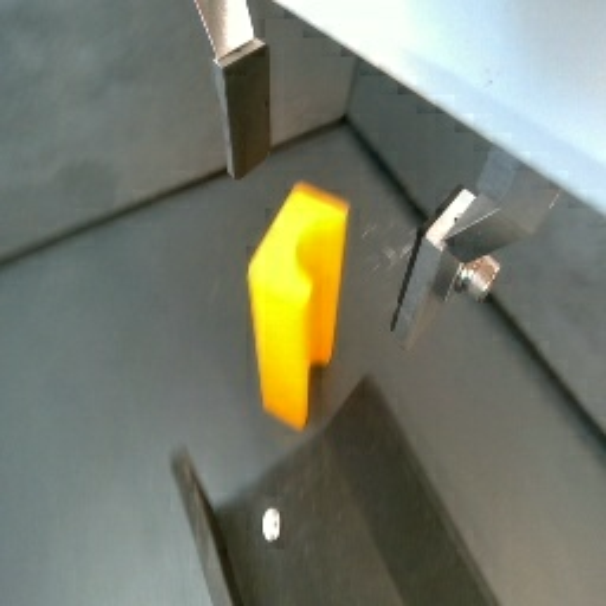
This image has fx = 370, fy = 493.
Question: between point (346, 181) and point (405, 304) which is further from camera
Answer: point (346, 181)

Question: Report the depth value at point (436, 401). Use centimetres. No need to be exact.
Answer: 24

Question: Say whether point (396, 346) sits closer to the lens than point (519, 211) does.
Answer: No.

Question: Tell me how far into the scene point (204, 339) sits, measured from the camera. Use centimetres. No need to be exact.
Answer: 26

